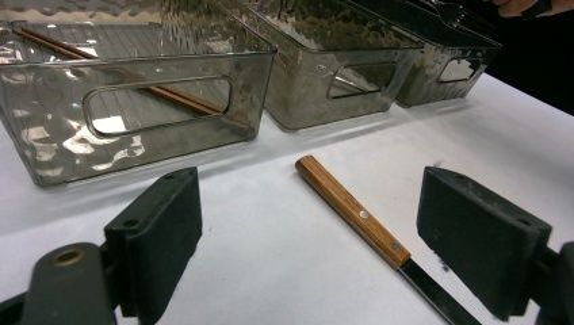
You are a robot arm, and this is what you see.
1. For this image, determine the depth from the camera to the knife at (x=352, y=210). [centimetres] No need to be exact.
Depth: 19 cm.
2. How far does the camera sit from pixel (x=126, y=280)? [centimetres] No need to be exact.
6 cm.
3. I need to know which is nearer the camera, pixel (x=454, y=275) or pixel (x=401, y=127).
Pixel (x=454, y=275) is nearer.
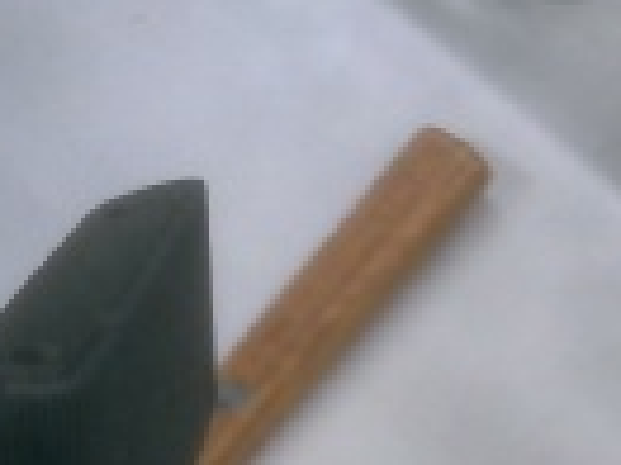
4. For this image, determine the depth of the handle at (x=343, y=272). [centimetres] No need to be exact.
Depth: 18 cm.
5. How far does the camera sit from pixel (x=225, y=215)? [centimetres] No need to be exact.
21 cm.
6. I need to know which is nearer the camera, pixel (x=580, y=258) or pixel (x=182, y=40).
Pixel (x=580, y=258) is nearer.
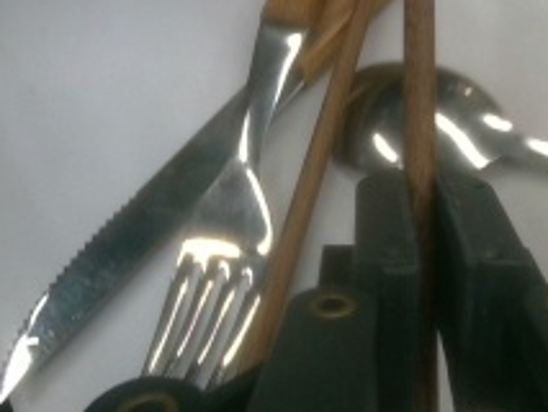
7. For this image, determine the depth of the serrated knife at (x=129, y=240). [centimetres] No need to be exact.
Depth: 15 cm.
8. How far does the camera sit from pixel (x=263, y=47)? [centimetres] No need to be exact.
15 cm.
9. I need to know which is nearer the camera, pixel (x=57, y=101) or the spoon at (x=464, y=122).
The spoon at (x=464, y=122) is nearer.
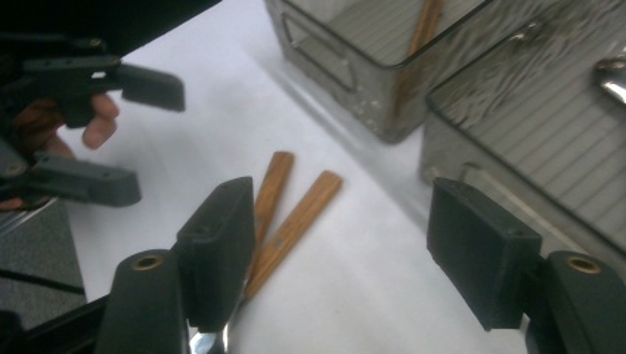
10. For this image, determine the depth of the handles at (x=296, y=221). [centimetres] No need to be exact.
Depth: 21 cm.
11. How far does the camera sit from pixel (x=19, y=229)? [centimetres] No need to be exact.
108 cm.
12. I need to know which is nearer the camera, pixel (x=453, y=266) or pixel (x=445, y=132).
Pixel (x=453, y=266) is nearer.
